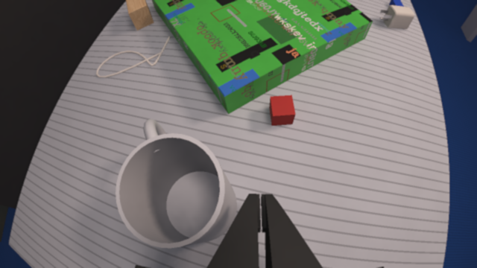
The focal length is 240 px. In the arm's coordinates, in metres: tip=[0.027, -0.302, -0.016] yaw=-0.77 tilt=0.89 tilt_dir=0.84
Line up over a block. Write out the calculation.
Block: pixel (282, 110)
Where the gripper would land, going straight down: (258, 207)
Offset right in the image ≈ 0.023 m
Offset up in the image ≈ 0.093 m
Image right, in the arm's axes = (cos(yaw), sin(yaw)) = (cos(-0.77), sin(-0.77)) = (0.718, -0.696)
Image up, in the arm's axes = (-sin(yaw), cos(yaw)) = (0.696, 0.718)
Move = offset right · image right + offset up · image up = 0.023 · (0.718, -0.696) + 0.093 · (0.696, 0.718) = (0.081, 0.051) m
Target = tip + move = (0.027, -0.302) + (0.081, 0.051) = (0.108, -0.251) m
Length of the move = √(0.081² + 0.051²) = 0.096 m
Lined up to begin with (within 0.02 m)? 0.096 ≥ 0.02, so no
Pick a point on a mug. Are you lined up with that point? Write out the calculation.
Mug: pixel (174, 190)
Where the gripper would land, going straight down: (258, 207)
Offset right in the image ≈ -0.085 m
Offset up in the image ≈ 0.012 m
Image right, in the arm's axes = (cos(yaw), sin(yaw)) = (cos(-0.77), sin(-0.77)) = (0.718, -0.696)
Image up, in the arm's axes = (-sin(yaw), cos(yaw)) = (0.696, 0.718)
Move = offset right · image right + offset up · image up = -0.085 · (0.718, -0.696) + 0.012 · (0.696, 0.718) = (-0.053, 0.068) m
Target = tip + move = (0.027, -0.302) + (-0.053, 0.068) = (-0.026, -0.234) m
Length of the move = √((-0.053)² + 0.068²) = 0.086 m
Lined up (within 0.02 m)? 0.086 ≥ 0.02, so no
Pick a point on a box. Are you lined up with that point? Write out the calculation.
Box: pixel (259, 40)
Where the gripper would land, going straight down: (258, 207)
Offset right in the image ≈ 0.001 m
Offset up in the image ≈ 0.177 m
Image right, in the arm's axes = (cos(yaw), sin(yaw)) = (cos(-0.77), sin(-0.77)) = (0.718, -0.696)
Image up, in the arm's axes = (-sin(yaw), cos(yaw)) = (0.696, 0.718)
Move = offset right · image right + offset up · image up = 0.001 · (0.718, -0.696) + 0.177 · (0.696, 0.718) = (0.124, 0.126) m
Target = tip + move = (0.027, -0.302) + (0.124, 0.126) = (0.151, -0.176) m
Length of the move = √(0.124² + 0.126²) = 0.177 m
Lined up (within 0.02 m)? 0.177 ≥ 0.02, so no
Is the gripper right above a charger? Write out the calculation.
Charger: pixel (397, 16)
Where the gripper would land, going straight down: (258, 207)
Offset right in the image ≈ 0.224 m
Offset up in the image ≈ 0.269 m
Image right, in the arm's axes = (cos(yaw), sin(yaw)) = (cos(-0.77), sin(-0.77)) = (0.718, -0.696)
Image up, in the arm's axes = (-sin(yaw), cos(yaw)) = (0.696, 0.718)
Move = offset right · image right + offset up · image up = 0.224 · (0.718, -0.696) + 0.269 · (0.696, 0.718) = (0.348, 0.037) m
Target = tip + move = (0.027, -0.302) + (0.348, 0.037) = (0.375, -0.265) m
Length of the move = √(0.348² + 0.037²) = 0.350 m
Lined up (within 0.02 m)? 0.350 ≥ 0.02, so no
